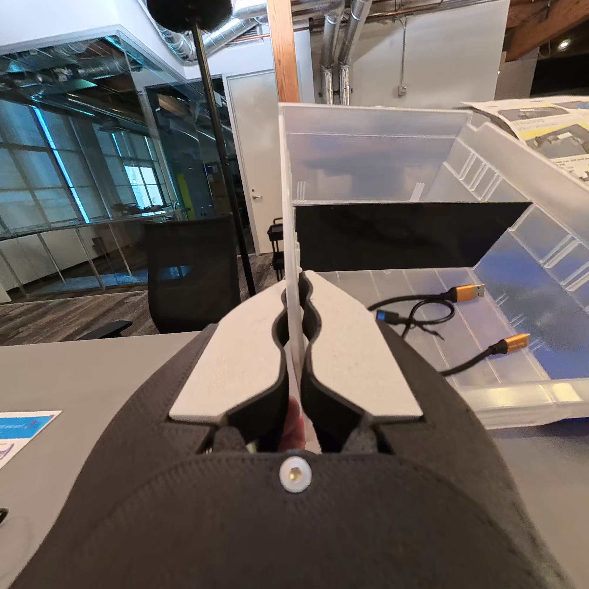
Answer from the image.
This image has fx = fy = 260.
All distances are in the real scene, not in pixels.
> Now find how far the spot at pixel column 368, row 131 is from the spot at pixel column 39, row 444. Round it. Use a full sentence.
The segment joining the spot at pixel column 39, row 444 and the spot at pixel column 368, row 131 has a length of 75 cm.
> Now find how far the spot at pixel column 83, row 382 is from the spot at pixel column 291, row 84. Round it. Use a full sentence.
The segment joining the spot at pixel column 291, row 84 and the spot at pixel column 83, row 382 has a length of 269 cm.
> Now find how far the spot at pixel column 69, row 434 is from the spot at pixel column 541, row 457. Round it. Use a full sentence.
The segment joining the spot at pixel column 541, row 457 and the spot at pixel column 69, row 434 has a length of 73 cm.
